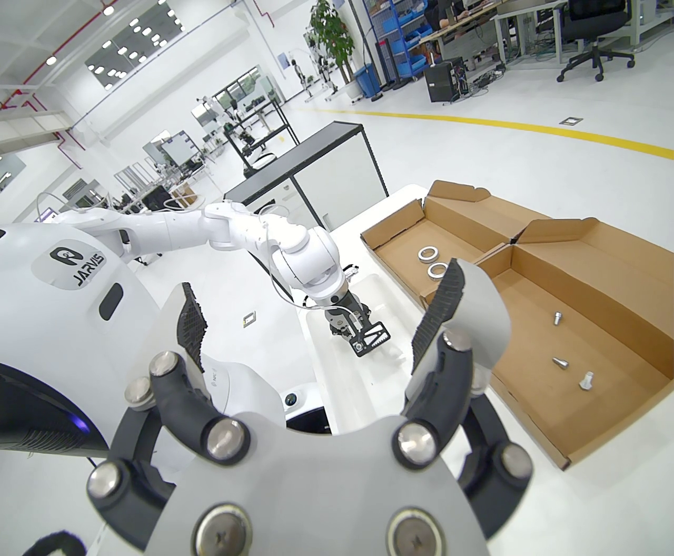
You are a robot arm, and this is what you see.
Operator: Does pixel (543, 373) fall at a range of less than 0.2 m from the camera?
Robot: No.
Operator: What's the length of the vector from pixel (304, 369) to pixel (543, 373)?
Robot: The real-world distance between pixel (304, 369) and pixel (543, 373) is approximately 1.26 m.
Operator: How far does the camera sit from pixel (88, 373)?
Robot: Pixel (88, 373) has a depth from the camera of 0.29 m.
